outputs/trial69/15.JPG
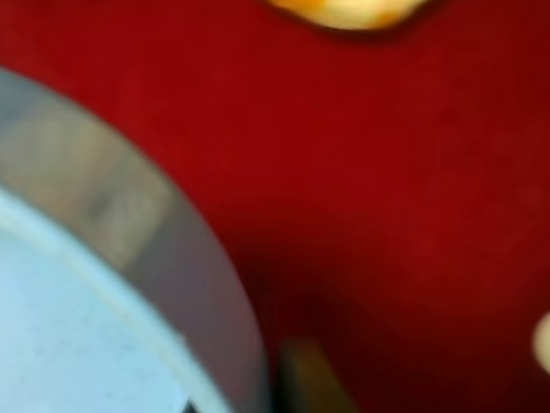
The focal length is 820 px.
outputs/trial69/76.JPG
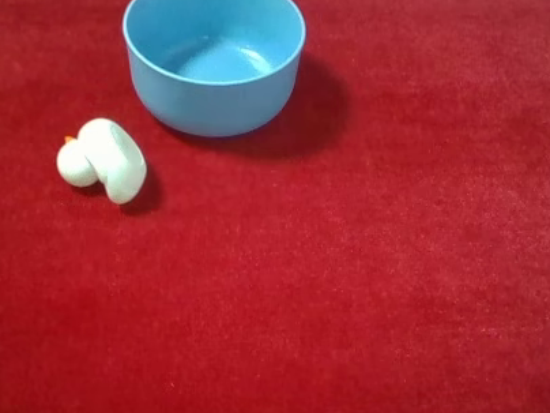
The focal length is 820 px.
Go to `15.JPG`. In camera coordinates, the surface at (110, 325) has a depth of twelve centimetres.
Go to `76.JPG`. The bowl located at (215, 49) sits fifty-eight centimetres from the camera.
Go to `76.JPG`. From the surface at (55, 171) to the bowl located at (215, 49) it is fifteen centimetres.
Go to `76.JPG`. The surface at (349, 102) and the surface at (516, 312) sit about eighteen centimetres from each other.
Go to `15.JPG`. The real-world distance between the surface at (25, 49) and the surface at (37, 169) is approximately twenty-one centimetres.
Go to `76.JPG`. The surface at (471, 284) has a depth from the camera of forty-seven centimetres.
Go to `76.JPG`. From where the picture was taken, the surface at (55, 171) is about fifty centimetres away.
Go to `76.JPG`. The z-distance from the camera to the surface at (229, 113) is fifty centimetres.
